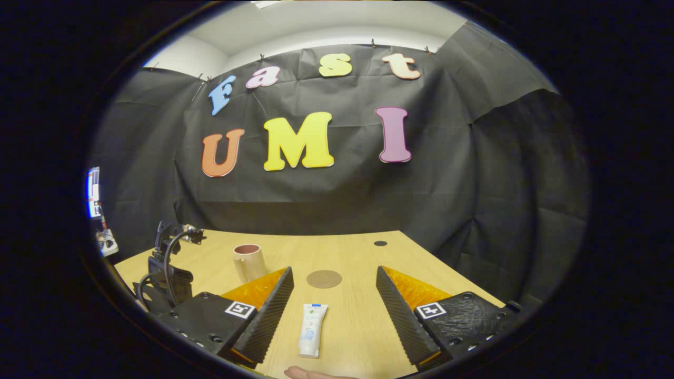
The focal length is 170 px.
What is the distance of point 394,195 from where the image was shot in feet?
2.46

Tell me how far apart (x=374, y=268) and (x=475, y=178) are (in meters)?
0.73

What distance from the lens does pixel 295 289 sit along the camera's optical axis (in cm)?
34.1

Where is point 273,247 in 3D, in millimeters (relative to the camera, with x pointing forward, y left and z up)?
(598, 254, -237)

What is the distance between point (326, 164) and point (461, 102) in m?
0.93

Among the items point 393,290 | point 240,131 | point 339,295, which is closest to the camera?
point 393,290

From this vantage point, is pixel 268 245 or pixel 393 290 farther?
pixel 268 245

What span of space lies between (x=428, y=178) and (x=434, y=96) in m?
0.57

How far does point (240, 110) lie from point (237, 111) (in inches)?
1.30

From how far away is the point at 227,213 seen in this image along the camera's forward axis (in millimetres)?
764

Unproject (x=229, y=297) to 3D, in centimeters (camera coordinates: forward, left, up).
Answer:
(7.4, 7.4, -7.9)

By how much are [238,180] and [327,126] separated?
56.6 cm

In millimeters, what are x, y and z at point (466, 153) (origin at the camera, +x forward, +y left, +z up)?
(663, -667, 242)

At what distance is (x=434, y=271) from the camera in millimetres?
369

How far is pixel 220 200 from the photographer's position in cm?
76.1

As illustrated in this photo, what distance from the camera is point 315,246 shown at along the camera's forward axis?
2.058ft

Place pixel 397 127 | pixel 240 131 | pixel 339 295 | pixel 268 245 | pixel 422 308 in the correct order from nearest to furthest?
pixel 422 308
pixel 339 295
pixel 268 245
pixel 397 127
pixel 240 131

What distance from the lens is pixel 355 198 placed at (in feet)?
2.52

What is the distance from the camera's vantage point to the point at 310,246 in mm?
623

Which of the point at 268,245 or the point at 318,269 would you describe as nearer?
the point at 318,269

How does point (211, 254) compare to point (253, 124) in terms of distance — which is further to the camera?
point (253, 124)

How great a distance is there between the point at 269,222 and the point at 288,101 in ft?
2.51

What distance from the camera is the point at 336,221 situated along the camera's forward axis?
0.78 metres
